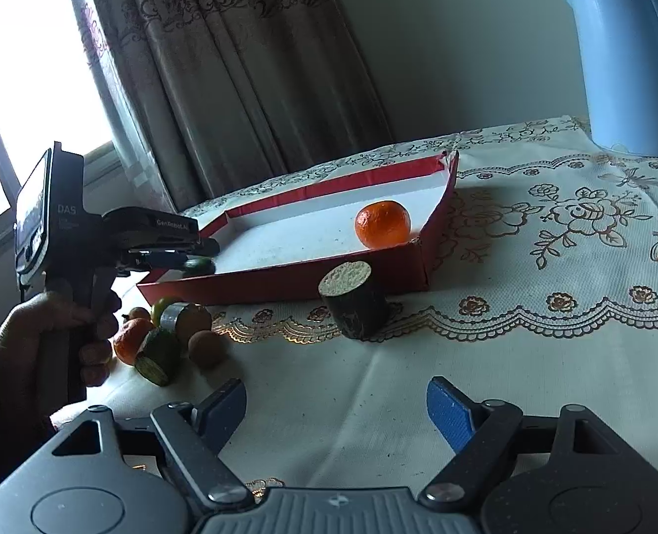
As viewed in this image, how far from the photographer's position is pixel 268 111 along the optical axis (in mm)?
1046

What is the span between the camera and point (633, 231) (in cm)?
19.6

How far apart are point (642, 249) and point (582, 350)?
0.106 m

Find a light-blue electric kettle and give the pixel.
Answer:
(637, 61)

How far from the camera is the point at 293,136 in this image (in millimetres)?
1105

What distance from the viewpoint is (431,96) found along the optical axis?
3.797 feet

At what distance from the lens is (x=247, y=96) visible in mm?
994

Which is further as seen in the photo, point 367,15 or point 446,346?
point 367,15

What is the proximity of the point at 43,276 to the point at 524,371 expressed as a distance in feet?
1.012

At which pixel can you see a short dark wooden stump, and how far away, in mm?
(353, 301), 206 mm

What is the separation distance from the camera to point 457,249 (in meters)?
0.264

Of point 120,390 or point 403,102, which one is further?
point 403,102

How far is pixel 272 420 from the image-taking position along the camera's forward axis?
18.1 centimetres

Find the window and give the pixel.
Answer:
(19,75)

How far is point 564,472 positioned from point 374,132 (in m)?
1.446

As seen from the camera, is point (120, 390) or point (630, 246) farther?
point (120, 390)

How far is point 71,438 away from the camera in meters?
0.065

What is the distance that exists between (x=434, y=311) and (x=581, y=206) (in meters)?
0.163

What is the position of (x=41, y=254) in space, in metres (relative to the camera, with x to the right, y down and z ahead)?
(-0.192, -0.013, 0.192)

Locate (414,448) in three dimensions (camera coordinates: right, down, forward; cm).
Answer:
(3.5, 7.5, 13.7)
